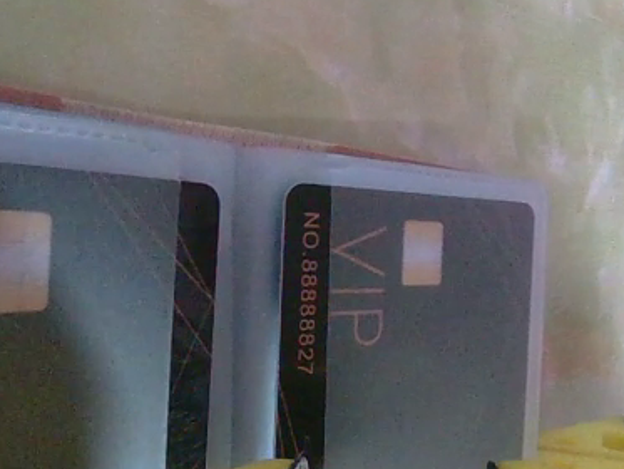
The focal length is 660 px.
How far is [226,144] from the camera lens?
0.309 ft

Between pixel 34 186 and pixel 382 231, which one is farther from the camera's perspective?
pixel 382 231

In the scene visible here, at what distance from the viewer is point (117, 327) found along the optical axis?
8.1cm

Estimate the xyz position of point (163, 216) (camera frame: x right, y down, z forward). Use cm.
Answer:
(-1.8, -0.2, 8.5)

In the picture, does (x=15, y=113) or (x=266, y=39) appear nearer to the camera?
(x=15, y=113)

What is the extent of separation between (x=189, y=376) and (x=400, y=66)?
0.257 ft

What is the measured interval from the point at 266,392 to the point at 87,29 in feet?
0.182

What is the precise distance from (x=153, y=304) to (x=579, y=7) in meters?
0.162

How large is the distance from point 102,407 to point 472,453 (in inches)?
2.75

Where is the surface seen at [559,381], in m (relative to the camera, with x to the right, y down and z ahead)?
(0.071, 0.042, 0.181)

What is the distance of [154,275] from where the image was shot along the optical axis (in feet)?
0.276

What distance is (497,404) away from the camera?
0.122 m

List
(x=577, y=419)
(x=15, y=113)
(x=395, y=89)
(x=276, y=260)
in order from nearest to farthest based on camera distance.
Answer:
(x=15, y=113), (x=276, y=260), (x=395, y=89), (x=577, y=419)

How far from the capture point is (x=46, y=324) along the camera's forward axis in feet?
0.248

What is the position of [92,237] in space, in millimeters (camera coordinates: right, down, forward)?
(-25, 0, 79)

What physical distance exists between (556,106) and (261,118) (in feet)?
0.341

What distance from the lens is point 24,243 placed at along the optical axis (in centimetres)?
7.4

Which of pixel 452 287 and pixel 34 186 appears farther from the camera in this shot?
pixel 452 287

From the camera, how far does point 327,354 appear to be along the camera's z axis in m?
0.101

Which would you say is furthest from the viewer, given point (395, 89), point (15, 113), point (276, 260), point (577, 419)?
point (577, 419)

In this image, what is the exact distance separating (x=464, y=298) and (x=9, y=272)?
7.4 cm

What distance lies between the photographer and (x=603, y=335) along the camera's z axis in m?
0.201

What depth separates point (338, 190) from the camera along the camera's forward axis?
0.102m
